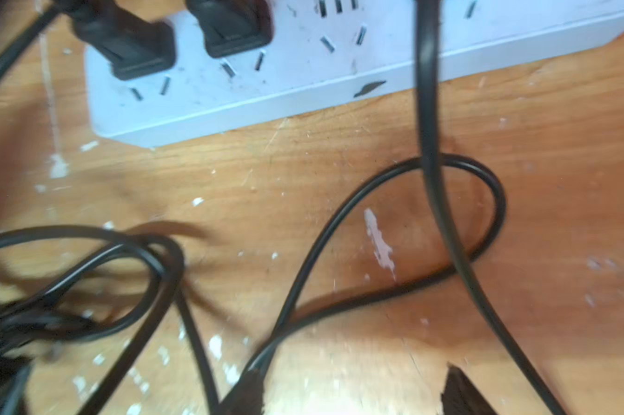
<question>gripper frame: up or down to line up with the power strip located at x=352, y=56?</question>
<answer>up</answer>
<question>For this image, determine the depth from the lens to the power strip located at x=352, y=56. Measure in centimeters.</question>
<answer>12.4 cm</answer>
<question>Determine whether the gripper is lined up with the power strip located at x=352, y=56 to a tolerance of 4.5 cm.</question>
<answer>no</answer>
